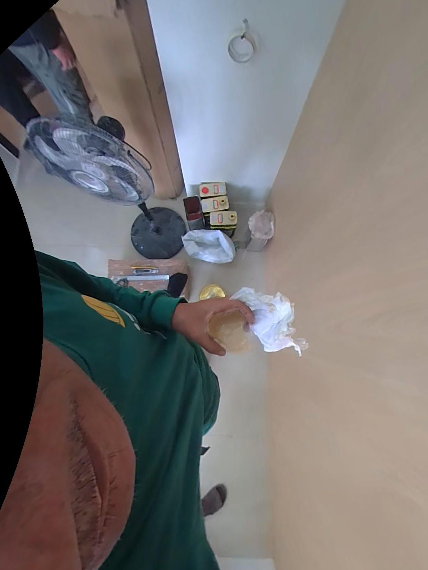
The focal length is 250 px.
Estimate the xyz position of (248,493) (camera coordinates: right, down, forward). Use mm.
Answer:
(189, 1156, 1404)

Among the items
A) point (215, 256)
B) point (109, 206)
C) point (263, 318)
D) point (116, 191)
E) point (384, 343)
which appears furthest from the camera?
point (109, 206)

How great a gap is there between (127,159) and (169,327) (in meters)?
0.687

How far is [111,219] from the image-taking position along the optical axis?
1.888 m

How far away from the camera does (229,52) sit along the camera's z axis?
2.808 feet

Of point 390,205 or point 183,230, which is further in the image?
point 183,230

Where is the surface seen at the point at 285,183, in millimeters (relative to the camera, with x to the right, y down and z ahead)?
(399, -573, 1422)

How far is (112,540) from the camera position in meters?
0.091

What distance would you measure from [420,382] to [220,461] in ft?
4.862

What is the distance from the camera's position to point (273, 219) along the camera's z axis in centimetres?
155.1

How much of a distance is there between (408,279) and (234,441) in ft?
4.942

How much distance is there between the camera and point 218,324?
0.467 metres

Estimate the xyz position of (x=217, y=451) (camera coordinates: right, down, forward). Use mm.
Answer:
(19, 1043, 1584)

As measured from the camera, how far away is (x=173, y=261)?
1571 mm

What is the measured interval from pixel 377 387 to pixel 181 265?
123.6 cm

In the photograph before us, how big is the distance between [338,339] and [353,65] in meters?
0.852

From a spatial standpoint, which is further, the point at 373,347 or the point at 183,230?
the point at 183,230

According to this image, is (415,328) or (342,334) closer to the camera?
(415,328)

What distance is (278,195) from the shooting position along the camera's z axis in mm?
1507

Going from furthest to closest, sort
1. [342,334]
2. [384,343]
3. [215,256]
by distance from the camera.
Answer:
[215,256], [342,334], [384,343]

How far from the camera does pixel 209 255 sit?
65.38 inches

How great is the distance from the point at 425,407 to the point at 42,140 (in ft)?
4.199

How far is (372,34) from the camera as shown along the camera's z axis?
697 millimetres
